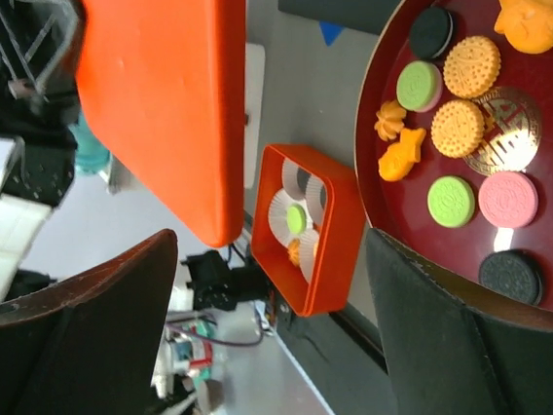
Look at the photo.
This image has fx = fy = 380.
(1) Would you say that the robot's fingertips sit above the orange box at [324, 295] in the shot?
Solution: Yes.
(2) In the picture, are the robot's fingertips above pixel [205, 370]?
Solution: Yes.
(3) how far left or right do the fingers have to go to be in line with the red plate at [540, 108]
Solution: Just about 18.9 cm to the right.
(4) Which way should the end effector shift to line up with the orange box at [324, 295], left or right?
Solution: That's right.
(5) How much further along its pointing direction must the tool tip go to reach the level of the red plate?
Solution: Something like 13.3 cm.
